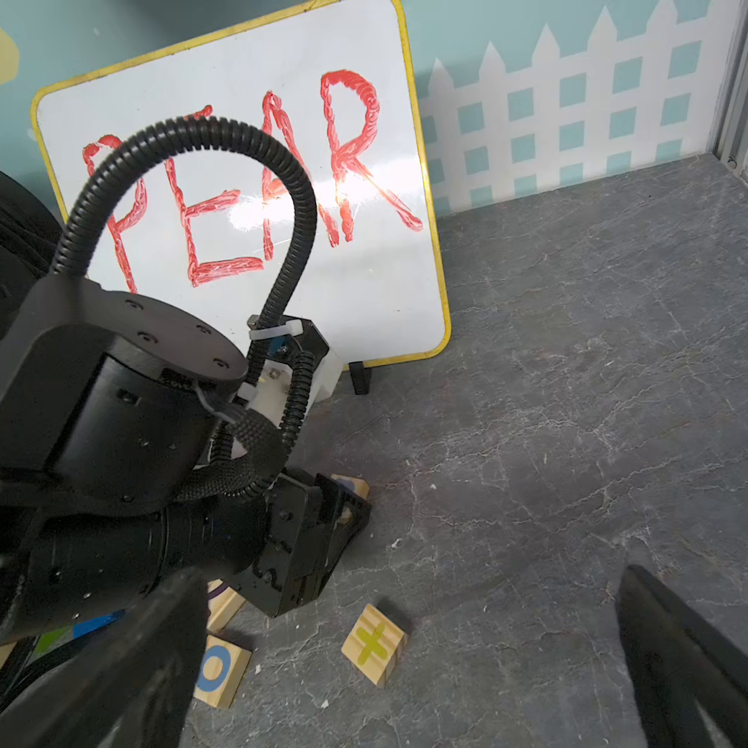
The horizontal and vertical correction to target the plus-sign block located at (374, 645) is 1.0 inches to the left and 6.7 inches down.
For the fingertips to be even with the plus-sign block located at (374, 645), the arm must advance 3.7 inches.
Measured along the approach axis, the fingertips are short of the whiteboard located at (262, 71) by 13.8 inches.
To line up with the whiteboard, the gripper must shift left.
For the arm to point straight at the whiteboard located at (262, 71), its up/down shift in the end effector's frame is 5.3 inches up.
